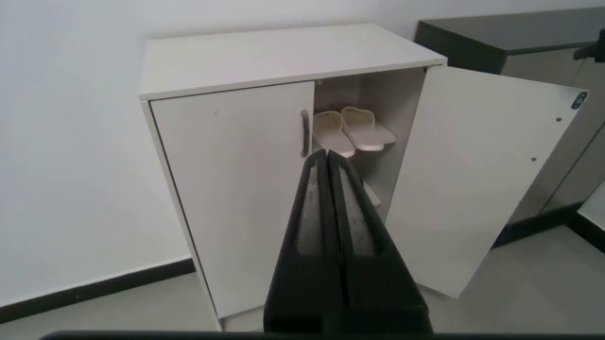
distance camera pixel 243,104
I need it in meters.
0.410 meters.

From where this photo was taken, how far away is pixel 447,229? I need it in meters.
0.651 meters.

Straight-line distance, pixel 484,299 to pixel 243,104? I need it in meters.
0.938 meters.

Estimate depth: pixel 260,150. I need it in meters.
0.465 meters.

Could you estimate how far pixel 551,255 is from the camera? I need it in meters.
1.045 meters.

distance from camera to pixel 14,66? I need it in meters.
0.512 meters.

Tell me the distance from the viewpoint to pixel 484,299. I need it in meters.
0.923 meters.

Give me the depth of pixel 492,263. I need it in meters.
1.010 meters.

